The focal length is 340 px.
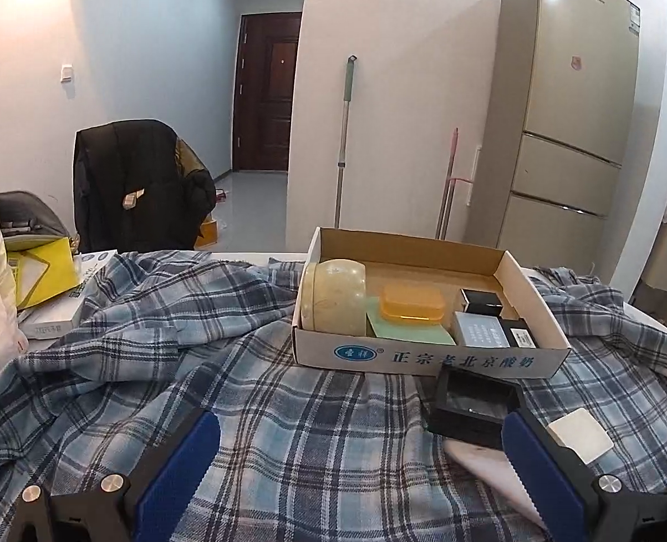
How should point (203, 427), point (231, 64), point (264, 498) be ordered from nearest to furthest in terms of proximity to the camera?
point (203, 427)
point (264, 498)
point (231, 64)

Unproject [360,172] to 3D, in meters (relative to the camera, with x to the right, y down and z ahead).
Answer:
(0.125, -0.491, 1.640)

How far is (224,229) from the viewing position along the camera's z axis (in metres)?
2.454

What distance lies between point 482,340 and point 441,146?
1.495 meters

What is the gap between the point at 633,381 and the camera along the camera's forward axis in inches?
9.76

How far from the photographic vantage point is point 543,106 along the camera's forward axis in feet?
3.217

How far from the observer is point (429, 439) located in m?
0.198

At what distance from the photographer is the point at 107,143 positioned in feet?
3.539

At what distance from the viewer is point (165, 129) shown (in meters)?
1.200

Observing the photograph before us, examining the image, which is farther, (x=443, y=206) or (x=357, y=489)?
(x=443, y=206)

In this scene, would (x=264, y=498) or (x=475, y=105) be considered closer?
(x=264, y=498)

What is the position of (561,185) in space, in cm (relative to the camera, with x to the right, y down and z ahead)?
(88.3, -37.0, 110.0)

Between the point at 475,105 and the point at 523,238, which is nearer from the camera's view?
the point at 523,238

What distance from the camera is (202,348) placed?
26.6 centimetres

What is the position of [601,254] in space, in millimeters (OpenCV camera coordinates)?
(1420, -137, 1410)

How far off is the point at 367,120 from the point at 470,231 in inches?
29.56

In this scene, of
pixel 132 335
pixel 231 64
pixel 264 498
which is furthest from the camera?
pixel 231 64

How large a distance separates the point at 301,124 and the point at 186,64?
1.959 metres

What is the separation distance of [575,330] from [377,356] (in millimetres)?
255

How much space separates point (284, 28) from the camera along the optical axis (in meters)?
3.378

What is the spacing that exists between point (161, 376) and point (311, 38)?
5.391 feet

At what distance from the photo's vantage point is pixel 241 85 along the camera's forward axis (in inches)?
146.81

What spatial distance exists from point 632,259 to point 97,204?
98.78 inches
